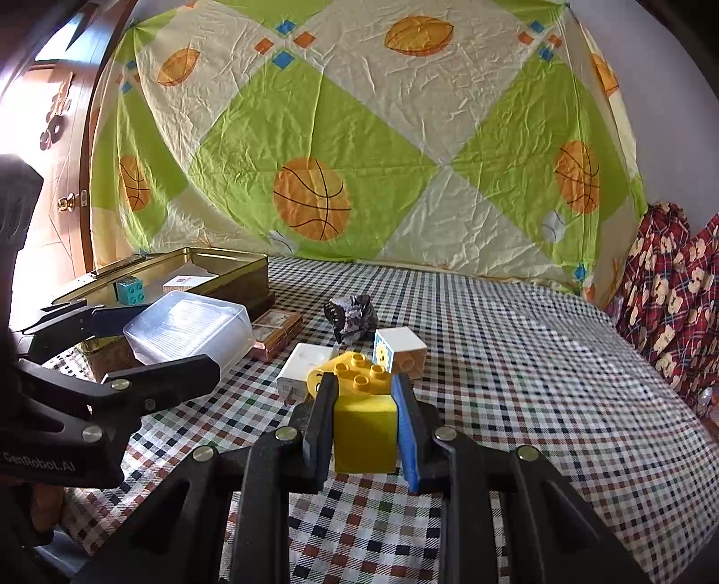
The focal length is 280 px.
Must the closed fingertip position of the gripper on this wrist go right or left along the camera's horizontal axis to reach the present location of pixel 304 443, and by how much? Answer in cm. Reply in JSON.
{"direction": "left", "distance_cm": 1.9}

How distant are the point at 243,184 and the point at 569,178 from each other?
663 mm

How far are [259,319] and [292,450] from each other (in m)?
0.22

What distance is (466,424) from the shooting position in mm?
176

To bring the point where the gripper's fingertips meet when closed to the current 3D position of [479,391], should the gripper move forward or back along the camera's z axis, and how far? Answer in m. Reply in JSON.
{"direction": "forward", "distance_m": 0.083}

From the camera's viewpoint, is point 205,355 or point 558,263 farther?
point 558,263

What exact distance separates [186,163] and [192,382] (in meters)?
0.61

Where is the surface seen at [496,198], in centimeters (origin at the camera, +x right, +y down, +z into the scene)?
(25.0, -20.7, 44.4)

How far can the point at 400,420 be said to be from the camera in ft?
0.31

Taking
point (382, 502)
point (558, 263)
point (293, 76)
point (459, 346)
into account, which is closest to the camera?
point (382, 502)

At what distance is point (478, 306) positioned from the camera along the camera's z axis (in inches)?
15.35

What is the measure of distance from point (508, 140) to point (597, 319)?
1.222 ft

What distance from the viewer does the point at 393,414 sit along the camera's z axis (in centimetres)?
9.7

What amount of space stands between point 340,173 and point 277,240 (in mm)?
187

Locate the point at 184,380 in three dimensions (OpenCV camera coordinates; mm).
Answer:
(-72, 29, 92)

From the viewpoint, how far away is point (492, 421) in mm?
179

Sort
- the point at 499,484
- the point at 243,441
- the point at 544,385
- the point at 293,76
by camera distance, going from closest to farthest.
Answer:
the point at 499,484 → the point at 243,441 → the point at 544,385 → the point at 293,76

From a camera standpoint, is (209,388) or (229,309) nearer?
(209,388)

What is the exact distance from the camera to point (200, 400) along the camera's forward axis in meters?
0.17

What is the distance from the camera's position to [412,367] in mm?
219

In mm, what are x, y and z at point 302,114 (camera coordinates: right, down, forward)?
(-112, -364, 414)

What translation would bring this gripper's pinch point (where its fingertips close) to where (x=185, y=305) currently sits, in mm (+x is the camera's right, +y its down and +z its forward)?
(-112, -39, 18)

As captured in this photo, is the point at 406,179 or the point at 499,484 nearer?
the point at 499,484

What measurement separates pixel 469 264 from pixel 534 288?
0.458 ft

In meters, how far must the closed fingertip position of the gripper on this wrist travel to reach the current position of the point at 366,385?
0.03

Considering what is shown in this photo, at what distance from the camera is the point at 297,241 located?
1.720 ft

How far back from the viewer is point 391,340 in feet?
0.73
